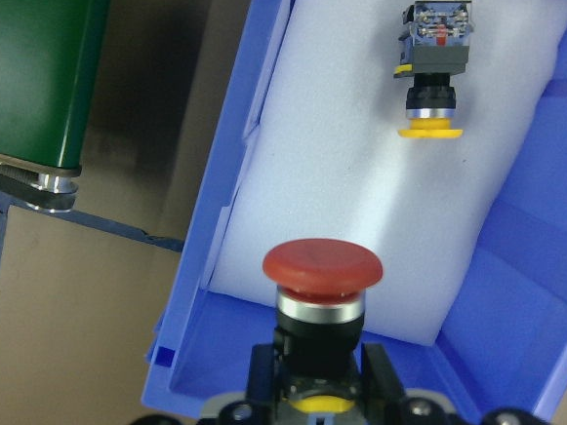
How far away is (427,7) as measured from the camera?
0.841 ft

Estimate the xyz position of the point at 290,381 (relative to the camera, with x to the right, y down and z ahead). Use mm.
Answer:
(2, 51, 139)

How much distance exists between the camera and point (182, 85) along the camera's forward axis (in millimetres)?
322

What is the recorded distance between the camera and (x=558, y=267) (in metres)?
0.244

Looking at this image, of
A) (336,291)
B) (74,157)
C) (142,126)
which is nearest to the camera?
(336,291)

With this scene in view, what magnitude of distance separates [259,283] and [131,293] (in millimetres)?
113

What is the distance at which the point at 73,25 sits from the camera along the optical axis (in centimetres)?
24.7

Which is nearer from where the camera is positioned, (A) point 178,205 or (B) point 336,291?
(B) point 336,291

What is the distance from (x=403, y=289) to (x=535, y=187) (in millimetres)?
111

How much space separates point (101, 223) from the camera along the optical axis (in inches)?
13.77

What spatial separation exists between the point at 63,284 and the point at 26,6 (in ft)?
0.691

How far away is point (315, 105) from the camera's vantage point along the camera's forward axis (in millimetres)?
298

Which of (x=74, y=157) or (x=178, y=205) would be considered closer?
(x=74, y=157)

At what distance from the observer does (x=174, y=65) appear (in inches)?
12.53

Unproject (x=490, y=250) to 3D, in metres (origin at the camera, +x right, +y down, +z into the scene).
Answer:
(0.139, 0.025, 0.305)

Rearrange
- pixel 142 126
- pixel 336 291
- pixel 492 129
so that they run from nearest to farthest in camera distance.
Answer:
pixel 336 291 → pixel 492 129 → pixel 142 126

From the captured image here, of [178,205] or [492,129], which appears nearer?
[492,129]

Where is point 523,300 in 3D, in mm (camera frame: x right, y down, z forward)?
(139, 51, 263)

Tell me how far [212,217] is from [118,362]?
0.242 m

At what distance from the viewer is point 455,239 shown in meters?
0.321

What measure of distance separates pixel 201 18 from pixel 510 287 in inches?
10.52

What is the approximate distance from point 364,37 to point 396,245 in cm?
14.2

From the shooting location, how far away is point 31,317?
37.0cm
